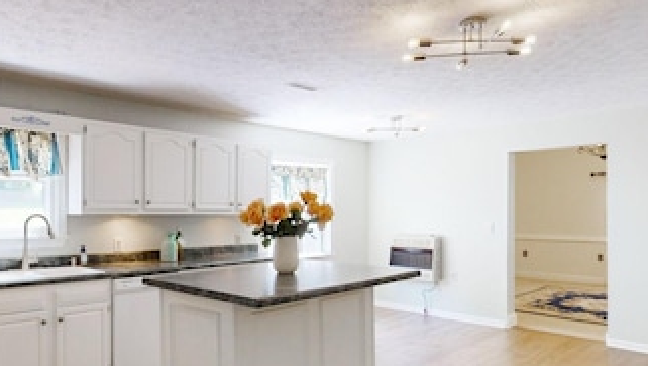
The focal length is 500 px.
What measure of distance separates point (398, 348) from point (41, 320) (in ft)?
10.8

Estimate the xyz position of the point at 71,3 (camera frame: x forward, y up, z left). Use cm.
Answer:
(233, 87, 124)

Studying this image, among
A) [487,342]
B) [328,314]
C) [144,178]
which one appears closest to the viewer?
[328,314]

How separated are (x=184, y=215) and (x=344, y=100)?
183 cm

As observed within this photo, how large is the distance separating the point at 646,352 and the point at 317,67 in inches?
162

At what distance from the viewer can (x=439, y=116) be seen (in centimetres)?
544

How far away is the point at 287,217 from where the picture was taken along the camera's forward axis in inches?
112

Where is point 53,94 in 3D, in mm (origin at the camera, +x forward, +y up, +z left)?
(3791, 715, 2192)

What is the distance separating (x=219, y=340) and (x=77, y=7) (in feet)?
5.81

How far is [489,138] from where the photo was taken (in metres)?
6.18

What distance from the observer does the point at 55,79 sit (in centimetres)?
359

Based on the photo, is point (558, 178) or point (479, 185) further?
point (558, 178)

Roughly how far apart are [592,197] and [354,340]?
7.60m

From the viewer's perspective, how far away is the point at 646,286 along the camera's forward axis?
203 inches

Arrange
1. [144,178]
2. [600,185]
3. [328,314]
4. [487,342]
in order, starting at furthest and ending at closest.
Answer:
[600,185]
[487,342]
[144,178]
[328,314]

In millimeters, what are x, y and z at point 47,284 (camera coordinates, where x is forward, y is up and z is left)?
(3098, -682, 1877)

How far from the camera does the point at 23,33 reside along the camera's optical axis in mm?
2650

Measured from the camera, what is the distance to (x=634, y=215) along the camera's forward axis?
17.2 feet

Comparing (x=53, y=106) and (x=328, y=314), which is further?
(x=53, y=106)

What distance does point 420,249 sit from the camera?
6523mm

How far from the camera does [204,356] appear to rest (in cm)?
229

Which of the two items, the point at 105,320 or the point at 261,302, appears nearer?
the point at 261,302

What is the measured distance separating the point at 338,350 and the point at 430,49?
75.0 inches
